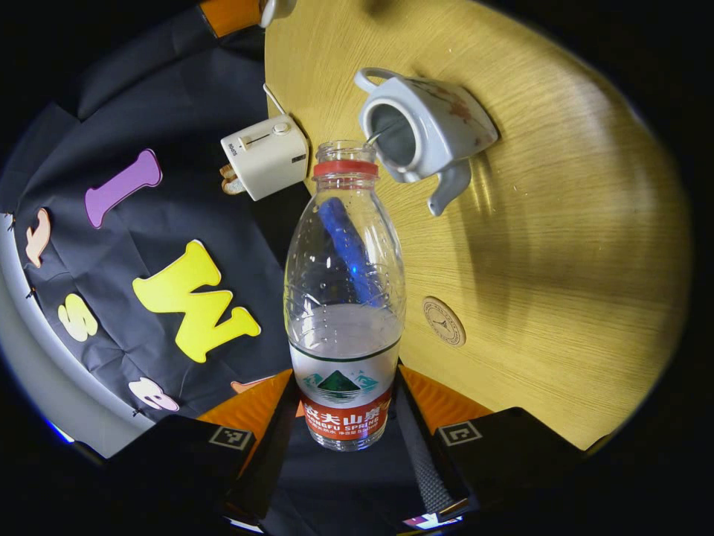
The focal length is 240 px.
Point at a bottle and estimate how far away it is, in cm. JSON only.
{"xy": [343, 292], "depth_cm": 8.9}
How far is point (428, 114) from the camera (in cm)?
8.7
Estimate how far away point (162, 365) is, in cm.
57.6
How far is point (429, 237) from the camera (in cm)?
29.9
